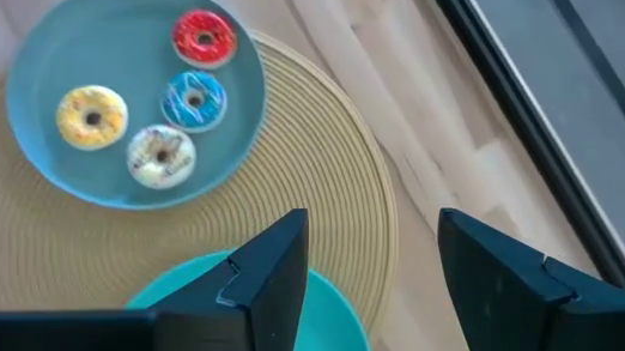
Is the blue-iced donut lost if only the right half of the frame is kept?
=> Yes.
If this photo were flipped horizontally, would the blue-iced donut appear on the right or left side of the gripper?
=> Right.
